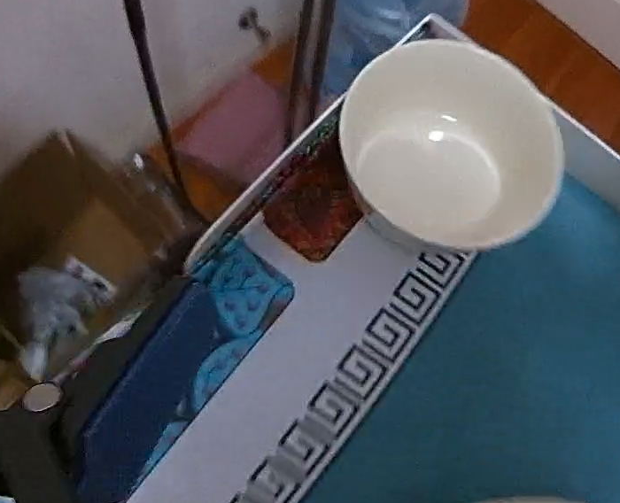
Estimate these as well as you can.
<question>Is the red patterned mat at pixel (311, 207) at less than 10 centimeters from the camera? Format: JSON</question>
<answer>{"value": false}</answer>
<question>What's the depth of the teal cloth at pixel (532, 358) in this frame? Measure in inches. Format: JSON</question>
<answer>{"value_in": 9.6}</answer>
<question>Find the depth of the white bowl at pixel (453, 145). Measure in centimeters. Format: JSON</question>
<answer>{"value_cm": 25.1}</answer>
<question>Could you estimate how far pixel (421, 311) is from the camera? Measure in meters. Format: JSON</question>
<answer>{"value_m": 0.249}</answer>
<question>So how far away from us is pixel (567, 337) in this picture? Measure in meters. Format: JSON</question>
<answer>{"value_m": 0.247}</answer>
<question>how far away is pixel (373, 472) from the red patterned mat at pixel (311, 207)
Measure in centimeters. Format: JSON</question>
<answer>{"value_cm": 12.4}</answer>
